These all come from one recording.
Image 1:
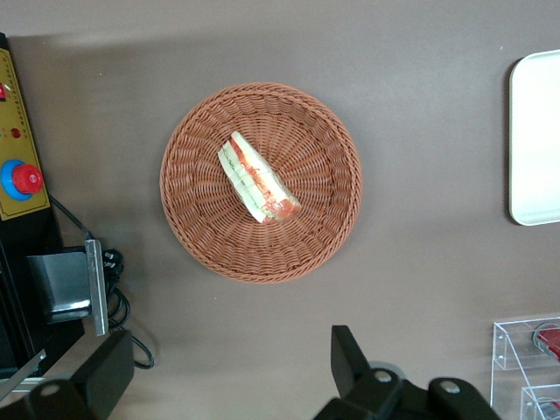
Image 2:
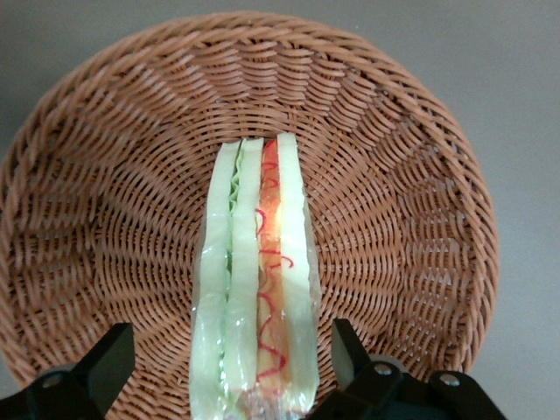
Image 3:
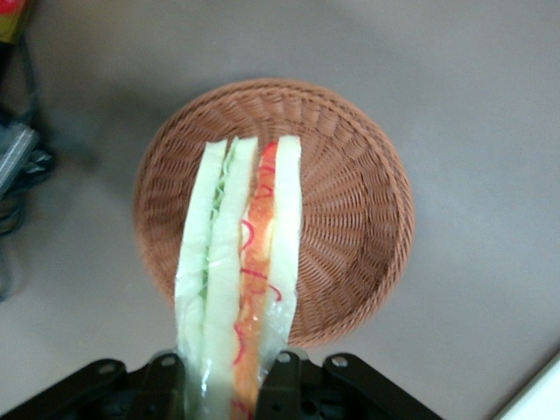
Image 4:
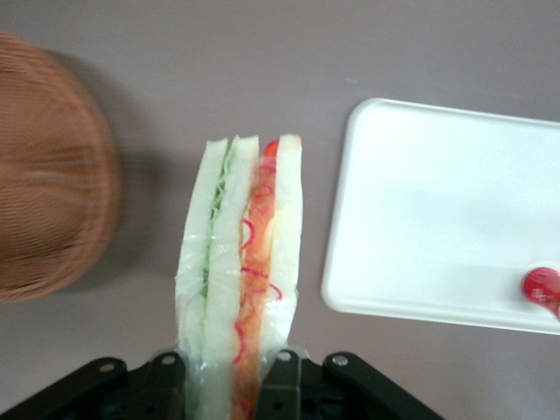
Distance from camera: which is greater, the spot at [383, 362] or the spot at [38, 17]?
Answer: the spot at [383, 362]
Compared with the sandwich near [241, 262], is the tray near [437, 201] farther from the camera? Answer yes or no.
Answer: yes
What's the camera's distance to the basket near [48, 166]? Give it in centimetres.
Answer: 38.8 cm
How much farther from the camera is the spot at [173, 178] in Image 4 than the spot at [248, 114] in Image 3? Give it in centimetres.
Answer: 6.0 cm
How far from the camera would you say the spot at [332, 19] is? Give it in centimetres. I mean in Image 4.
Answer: 37.0 cm
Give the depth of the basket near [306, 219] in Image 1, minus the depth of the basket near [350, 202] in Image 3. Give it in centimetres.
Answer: 16.9 cm
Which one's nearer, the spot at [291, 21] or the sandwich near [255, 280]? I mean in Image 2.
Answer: the sandwich near [255, 280]
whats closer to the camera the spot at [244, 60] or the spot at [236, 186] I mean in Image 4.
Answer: the spot at [236, 186]
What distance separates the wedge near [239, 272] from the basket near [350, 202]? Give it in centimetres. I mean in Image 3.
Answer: 27.3 cm
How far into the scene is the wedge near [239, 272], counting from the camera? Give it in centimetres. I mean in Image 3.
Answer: 12.3 cm
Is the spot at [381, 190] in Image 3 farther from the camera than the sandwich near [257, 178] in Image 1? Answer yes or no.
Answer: no
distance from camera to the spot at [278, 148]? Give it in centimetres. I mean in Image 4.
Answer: 15.6 cm
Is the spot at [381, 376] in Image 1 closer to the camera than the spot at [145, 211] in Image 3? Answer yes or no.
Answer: yes
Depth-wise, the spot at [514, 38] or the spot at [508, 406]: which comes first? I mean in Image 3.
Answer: the spot at [514, 38]
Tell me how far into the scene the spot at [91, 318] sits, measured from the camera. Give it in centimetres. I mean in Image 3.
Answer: 45.7 cm
